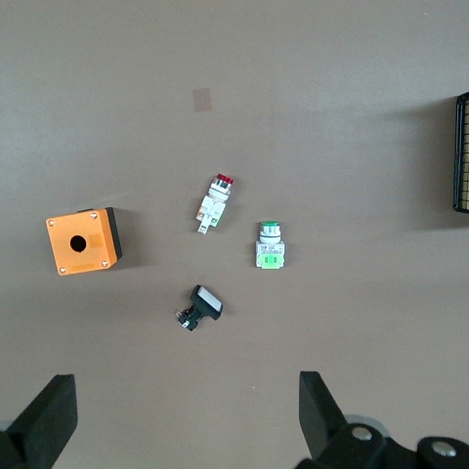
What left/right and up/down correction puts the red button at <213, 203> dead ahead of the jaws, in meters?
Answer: right by 0.009 meters, up by 0.079 meters
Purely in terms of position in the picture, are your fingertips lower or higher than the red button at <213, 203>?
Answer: lower
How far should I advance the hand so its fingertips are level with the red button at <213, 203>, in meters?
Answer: around 0.350 meters
